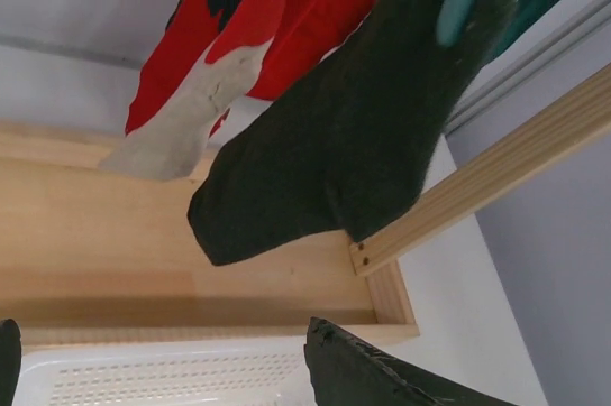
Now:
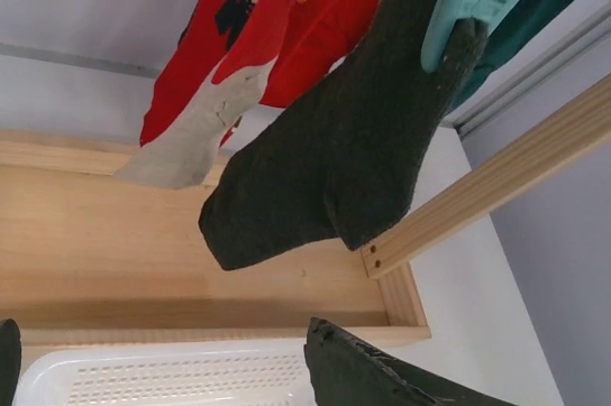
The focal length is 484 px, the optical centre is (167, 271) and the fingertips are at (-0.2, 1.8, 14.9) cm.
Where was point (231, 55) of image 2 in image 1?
[226, 34]
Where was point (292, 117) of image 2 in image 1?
[289, 101]
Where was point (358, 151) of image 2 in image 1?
[364, 136]
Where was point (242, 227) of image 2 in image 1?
[234, 219]
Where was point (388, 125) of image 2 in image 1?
[398, 105]
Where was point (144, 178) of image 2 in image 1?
[130, 169]
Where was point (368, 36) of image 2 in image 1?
[374, 12]
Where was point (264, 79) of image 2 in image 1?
[258, 63]
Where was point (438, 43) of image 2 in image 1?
[458, 13]
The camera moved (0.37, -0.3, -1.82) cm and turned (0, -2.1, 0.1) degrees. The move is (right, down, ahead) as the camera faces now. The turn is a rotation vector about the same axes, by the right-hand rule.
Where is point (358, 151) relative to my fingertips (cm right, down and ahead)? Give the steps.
Same point in image 1: (364, 136)
Lens distortion: small
With the camera's turn undone = (364, 136) rotated by (0, 2.1, -0.1) degrees = (385, 133)
Disparity in x = 385 - 358 = 27 px
Pixels from centre = 385 - 167 = 218 px
Depth = (focal length × move right - pixels from centre × move ahead) / disparity = (484 × 0.37 - 218 × (-1.82)) / 27 = (179.08 - (-396.76)) / 27 = 575.84 / 27 = 21.3 cm
Right of the camera = (x - centre x) × depth / focal length = (358 - 167) × 21.3 / 484 = 8.4 cm
Down from the camera = (y - centre y) × depth / focal length = (151 - 271) × 21.3 / 484 = -5.3 cm
Offset = (right, down, depth) - fingertips = (8.4, -5.3, 21.3) - (-0.2, 1.8, 14.9) = (8.6, -7.1, 6.4) cm
Between the fingers? no
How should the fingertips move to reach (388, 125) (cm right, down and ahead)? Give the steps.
Same point in image 1: (398, 105)
Lens distortion: small
With the camera's turn undone = (398, 105) rotated by (0, 2.1, -0.1) degrees = (420, 102)
Disparity in x = 420 - 388 = 32 px
Pixels from centre = 420 - 167 = 253 px
Depth = (focal length × move right - pixels from centre × move ahead) / disparity = (484 × 0.37 - 253 × (-1.82)) / 32 = (179.08 - (-460.46)) / 32 = 639.54 / 32 = 20.0 cm
Right of the camera = (x - centre x) × depth / focal length = (388 - 167) × 20.0 / 484 = 9.1 cm
Down from the camera = (y - centre y) × depth / focal length = (125 - 271) × 20.0 / 484 = -6.0 cm
Offset = (right, down, depth) - fingertips = (9.1, -6.0, 20.0) - (-0.2, 1.8, 14.9) = (9.3, -7.8, 5.1) cm
Between the fingers? no
